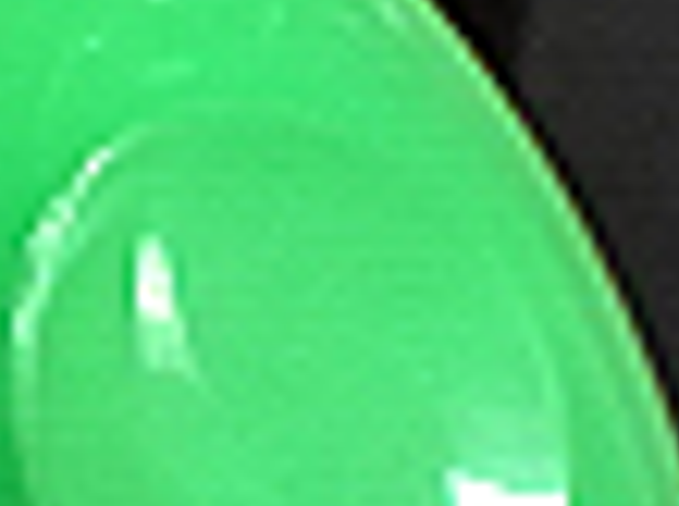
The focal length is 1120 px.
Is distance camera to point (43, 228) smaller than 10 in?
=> yes
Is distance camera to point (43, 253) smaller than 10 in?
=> yes
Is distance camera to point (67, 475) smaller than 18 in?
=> yes
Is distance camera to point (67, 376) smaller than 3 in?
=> no
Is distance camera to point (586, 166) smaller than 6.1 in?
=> no
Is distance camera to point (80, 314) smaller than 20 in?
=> yes
